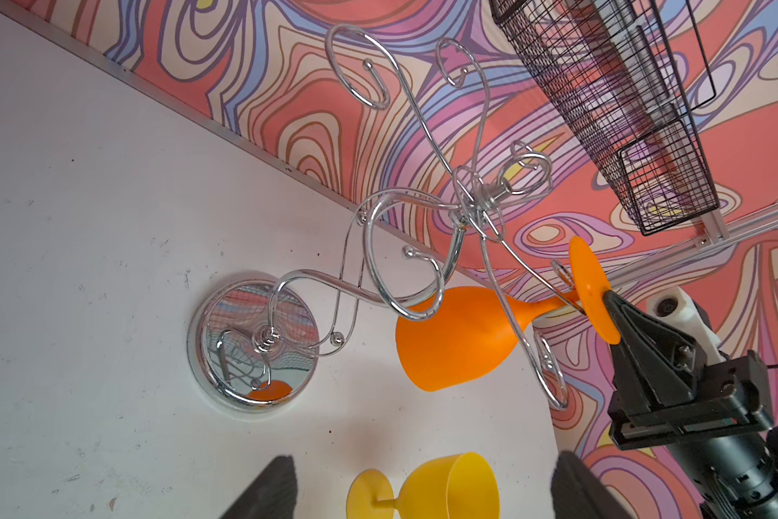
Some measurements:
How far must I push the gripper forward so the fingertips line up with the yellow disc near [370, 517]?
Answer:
214mm
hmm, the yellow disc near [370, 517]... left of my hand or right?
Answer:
left
